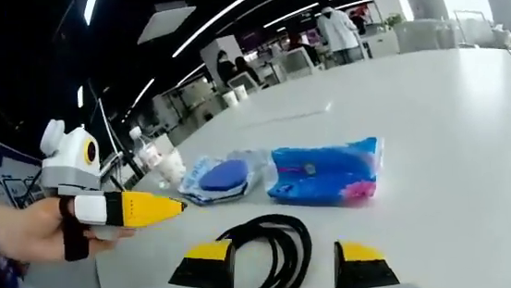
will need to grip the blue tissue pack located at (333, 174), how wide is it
0.066 meters.

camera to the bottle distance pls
0.396 meters.

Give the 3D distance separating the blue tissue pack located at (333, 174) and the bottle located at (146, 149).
0.431 meters.

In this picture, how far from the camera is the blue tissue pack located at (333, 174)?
0.221 meters.

